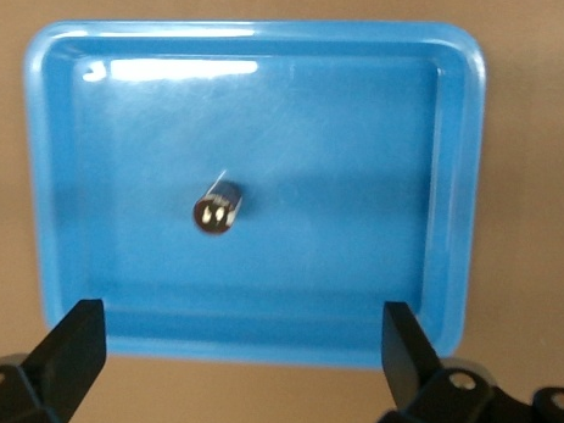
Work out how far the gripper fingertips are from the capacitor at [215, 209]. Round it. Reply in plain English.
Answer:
Estimated at 17 centimetres.
